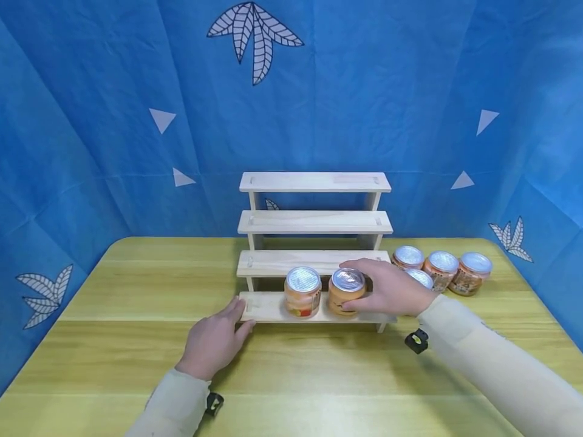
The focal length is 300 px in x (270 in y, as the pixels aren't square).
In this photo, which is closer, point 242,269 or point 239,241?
point 242,269

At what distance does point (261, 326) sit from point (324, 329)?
126 mm

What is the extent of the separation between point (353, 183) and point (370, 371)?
383 millimetres

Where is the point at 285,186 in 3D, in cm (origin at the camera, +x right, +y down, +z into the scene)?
(-1.2, -7.2, 58.8)

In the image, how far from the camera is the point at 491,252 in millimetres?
726

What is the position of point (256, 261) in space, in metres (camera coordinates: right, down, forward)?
(-0.067, 0.093, 0.576)

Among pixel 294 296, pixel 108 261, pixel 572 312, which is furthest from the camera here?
pixel 108 261

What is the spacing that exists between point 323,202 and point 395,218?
0.670 ft

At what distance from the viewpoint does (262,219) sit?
59.0 centimetres

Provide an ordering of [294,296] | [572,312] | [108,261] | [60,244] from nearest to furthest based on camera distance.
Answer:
[294,296] → [572,312] → [60,244] → [108,261]

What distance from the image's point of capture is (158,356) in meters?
0.533

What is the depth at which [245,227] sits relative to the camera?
1.869 ft

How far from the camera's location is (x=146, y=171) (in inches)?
25.80

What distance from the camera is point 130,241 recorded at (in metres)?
0.771

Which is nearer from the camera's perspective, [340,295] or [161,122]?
[340,295]

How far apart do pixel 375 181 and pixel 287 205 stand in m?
0.217

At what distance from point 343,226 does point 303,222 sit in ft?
0.258

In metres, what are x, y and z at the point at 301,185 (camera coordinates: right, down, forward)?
(0.021, -0.074, 0.592)

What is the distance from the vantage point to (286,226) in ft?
1.876

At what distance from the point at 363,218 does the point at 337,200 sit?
0.127 metres

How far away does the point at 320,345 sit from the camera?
55.3 centimetres

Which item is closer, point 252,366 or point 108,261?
point 252,366

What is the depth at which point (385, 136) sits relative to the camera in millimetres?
590
